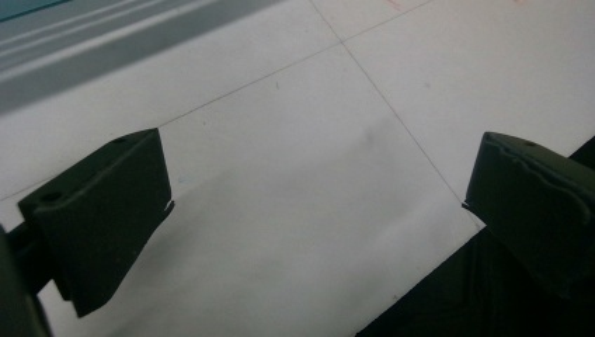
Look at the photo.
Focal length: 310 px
Q1. Range to the surface at 559,70? Answer in a sentence.
A1. The estimated depth of the surface at 559,70 from the camera is 17.1cm.

Q2. Is the distance from the camera to the surface at 176,138 greater than the distance to the surface at 580,56? Yes or no?
A2. No

Q3. So how far away from us is the surface at 119,34 in this picture? Answer in a sentence.
A3. The range from the camera to the surface at 119,34 is 13.3cm.

Q4. So how far is the surface at 417,263 from the surface at 119,34? Answer in a sentence.
A4. The distance of the surface at 417,263 from the surface at 119,34 is about 16.1cm.

Q5. From the camera, how far is the surface at 417,263? Answer in a sentence.
A5. The distance from the camera to the surface at 417,263 comes out to 12.4cm.

Q6. I'd like the distance from the camera to the surface at 449,268. Tell me briefly.
A6. The surface at 449,268 is at a depth of 12.5cm.

Q7. Does the surface at 229,254 sit beyond the 6.2cm mark from the camera? Yes or no?
A7. Yes

